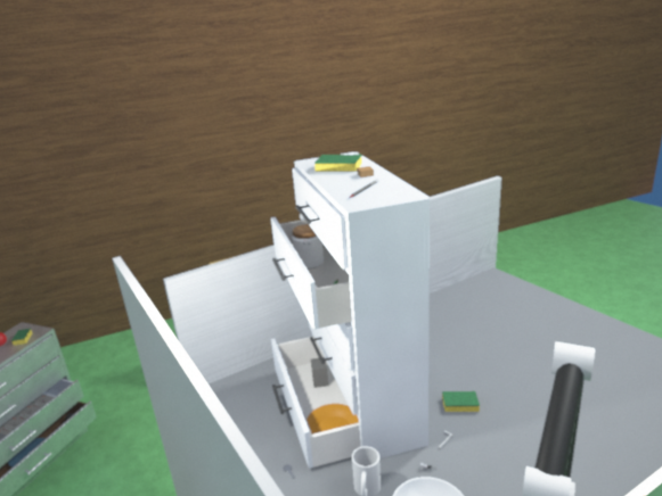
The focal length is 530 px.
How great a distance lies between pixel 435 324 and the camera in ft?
6.493

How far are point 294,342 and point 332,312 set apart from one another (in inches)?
22.25

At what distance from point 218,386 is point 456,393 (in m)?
0.761

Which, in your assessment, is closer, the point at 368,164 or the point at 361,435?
the point at 361,435

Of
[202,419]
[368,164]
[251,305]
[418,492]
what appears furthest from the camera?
[251,305]

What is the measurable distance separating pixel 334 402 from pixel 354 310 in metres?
0.515

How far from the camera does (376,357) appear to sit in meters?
1.272

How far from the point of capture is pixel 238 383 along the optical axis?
68.10 inches

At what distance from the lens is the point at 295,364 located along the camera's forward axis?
5.806 ft

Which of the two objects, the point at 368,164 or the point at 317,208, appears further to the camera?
the point at 368,164

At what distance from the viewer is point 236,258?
1.658m

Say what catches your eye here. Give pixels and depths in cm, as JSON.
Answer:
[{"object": "mug", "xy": [366, 476], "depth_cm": 126.3}, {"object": "block", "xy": [319, 373], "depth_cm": 164.4}, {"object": "jar", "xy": [308, 246], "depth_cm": 146.8}]

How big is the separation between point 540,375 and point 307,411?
2.423 feet

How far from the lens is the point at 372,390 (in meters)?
1.306

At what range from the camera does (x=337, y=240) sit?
1177 mm

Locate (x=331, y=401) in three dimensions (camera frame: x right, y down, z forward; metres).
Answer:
(-0.001, 0.468, 1.602)

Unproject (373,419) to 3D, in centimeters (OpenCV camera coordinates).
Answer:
(10.7, 43.8, 134.2)

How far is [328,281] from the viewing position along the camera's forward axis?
142.4cm
